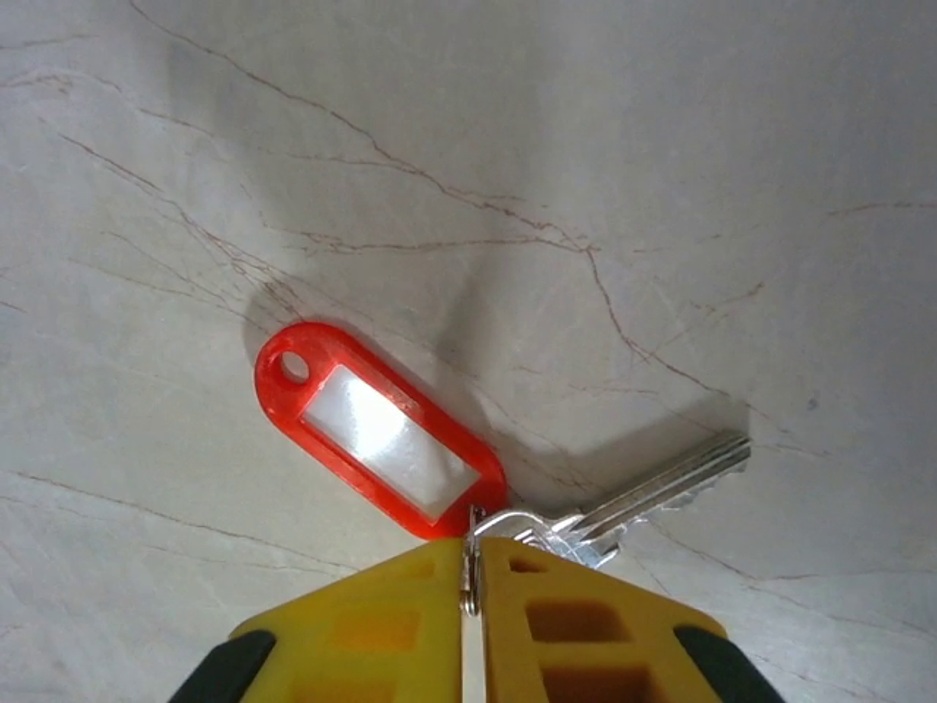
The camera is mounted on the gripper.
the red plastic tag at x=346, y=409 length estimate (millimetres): 44
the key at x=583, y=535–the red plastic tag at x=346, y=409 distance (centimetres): 4.6
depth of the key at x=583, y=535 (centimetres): 9.7
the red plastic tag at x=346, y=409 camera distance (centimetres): 9.8
